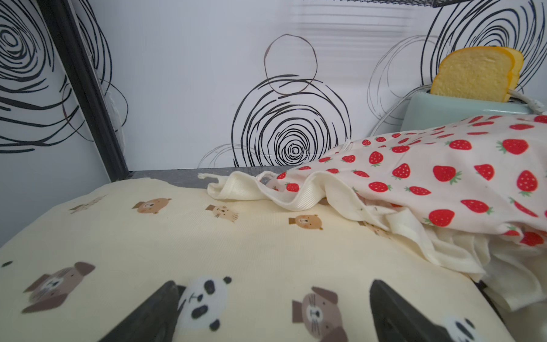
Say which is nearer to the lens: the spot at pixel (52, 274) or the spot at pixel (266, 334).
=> spot at pixel (266, 334)
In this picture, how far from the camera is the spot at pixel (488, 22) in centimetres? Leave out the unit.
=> 44.0
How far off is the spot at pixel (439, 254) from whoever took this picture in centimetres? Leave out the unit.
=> 16.9
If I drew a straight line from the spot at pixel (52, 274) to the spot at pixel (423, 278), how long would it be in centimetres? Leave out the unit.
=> 23.7
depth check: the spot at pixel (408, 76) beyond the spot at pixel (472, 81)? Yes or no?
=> yes
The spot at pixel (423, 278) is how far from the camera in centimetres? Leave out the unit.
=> 14.3
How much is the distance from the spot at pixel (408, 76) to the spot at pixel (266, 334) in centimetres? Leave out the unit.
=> 56.4
